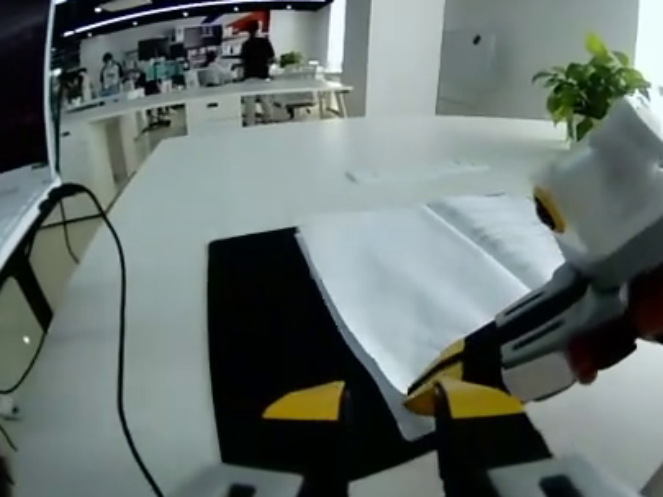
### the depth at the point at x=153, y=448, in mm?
186 mm

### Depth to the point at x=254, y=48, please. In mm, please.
3904 mm

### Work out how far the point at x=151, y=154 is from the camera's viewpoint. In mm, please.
827 mm

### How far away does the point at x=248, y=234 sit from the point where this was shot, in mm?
432 mm

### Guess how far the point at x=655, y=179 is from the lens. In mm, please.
94 mm

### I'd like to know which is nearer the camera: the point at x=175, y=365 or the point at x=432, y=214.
The point at x=175, y=365

